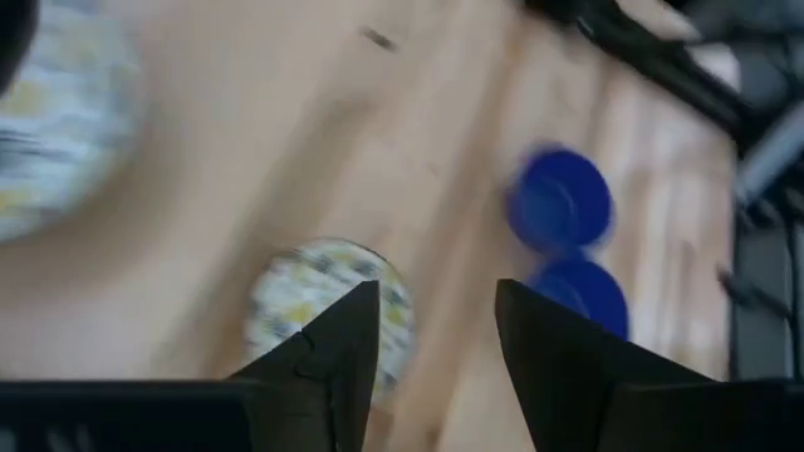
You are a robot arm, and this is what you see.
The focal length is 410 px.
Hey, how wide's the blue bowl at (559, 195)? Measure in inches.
It measures about 4.2 in.
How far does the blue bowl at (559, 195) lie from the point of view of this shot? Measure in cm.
Estimated at 47.3 cm.
